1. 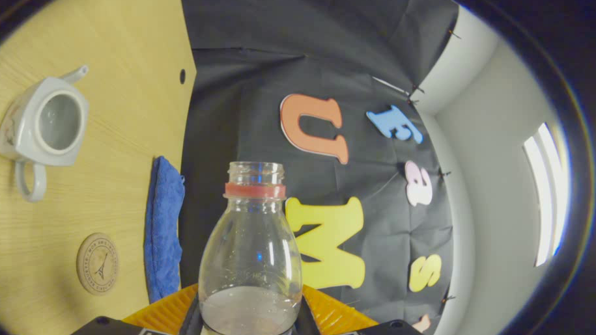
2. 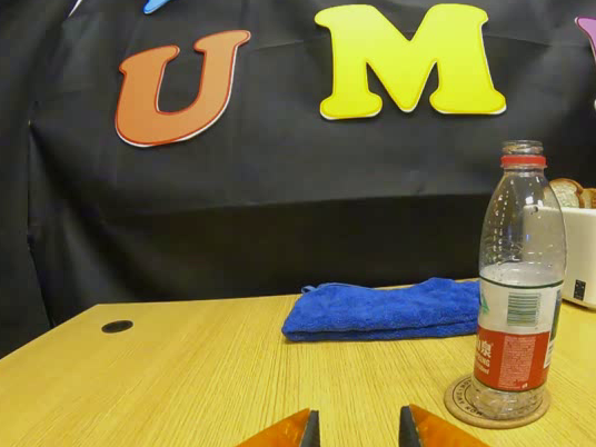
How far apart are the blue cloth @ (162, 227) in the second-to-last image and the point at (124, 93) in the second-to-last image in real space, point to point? around 13.2 in
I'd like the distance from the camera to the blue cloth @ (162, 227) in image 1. around 14.6 in
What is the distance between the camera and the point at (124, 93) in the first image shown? around 10.6 in
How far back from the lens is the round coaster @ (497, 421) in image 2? around 7.3 in
